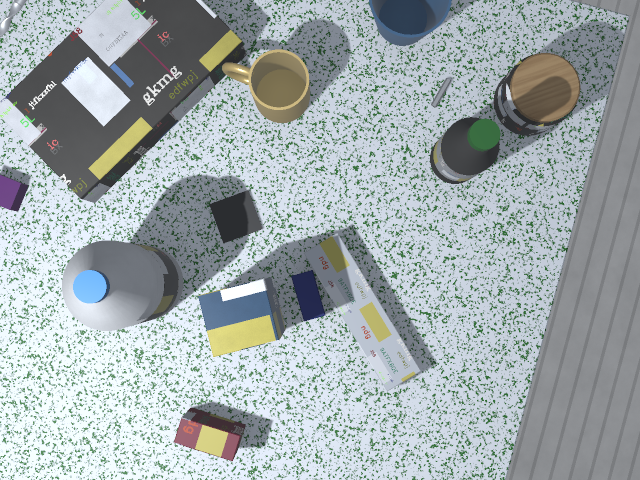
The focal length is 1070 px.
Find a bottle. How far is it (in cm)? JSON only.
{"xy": [120, 284], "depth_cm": 98.9}
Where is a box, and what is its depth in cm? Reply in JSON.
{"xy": [210, 433], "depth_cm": 117.2}
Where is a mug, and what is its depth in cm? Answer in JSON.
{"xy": [275, 84], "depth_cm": 126.7}
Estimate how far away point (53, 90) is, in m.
1.192
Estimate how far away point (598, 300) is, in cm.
218.9
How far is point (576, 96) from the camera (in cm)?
116.0
